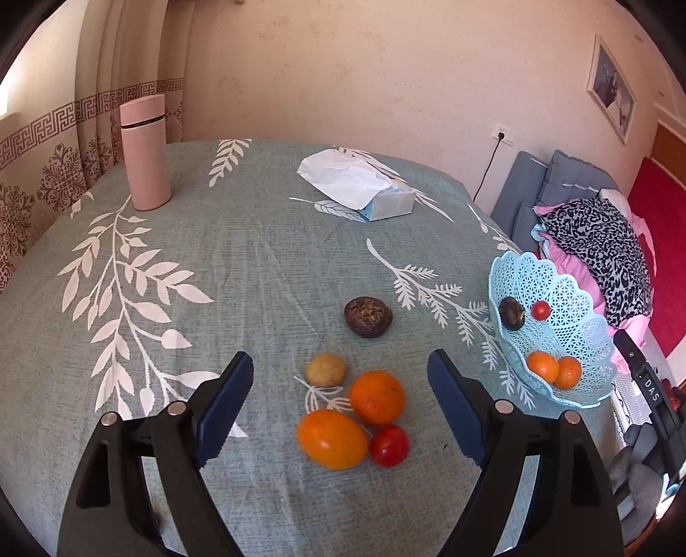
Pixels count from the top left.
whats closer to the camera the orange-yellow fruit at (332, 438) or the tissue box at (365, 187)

the orange-yellow fruit

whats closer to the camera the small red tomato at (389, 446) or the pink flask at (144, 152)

the small red tomato

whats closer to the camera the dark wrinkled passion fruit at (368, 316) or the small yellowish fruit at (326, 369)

the small yellowish fruit

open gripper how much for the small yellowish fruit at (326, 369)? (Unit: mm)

31 mm

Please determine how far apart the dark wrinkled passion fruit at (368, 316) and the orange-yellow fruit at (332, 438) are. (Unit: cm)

10.8 cm

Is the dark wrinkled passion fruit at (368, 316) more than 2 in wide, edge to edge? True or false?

false

